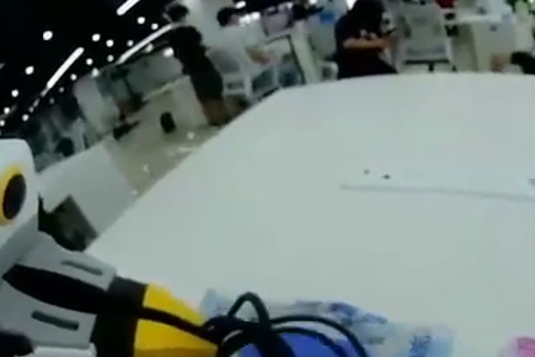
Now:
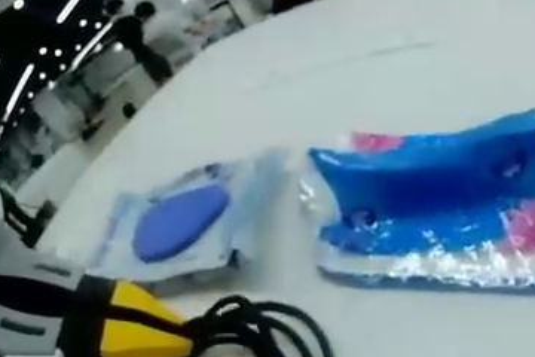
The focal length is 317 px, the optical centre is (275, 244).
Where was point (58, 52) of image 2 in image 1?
[110, 43]
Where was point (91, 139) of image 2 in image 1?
[122, 138]
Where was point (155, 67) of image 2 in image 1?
[203, 84]
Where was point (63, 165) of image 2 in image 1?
[91, 161]
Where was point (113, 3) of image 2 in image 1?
[176, 9]
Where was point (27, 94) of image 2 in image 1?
[70, 75]
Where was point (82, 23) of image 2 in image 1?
[140, 20]
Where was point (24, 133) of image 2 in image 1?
[58, 112]
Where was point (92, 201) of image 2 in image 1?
[145, 256]
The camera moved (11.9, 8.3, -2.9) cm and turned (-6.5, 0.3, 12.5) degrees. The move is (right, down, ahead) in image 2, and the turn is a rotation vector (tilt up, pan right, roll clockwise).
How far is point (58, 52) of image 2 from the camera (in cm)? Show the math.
Match in image 1: (110, 43)
Lens distortion: too large to triangulate
Depth by eye: about 345.9 cm
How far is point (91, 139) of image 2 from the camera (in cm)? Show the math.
Match in image 1: (122, 138)
Lens distortion: too large to triangulate
Depth by eye: about 432.7 cm
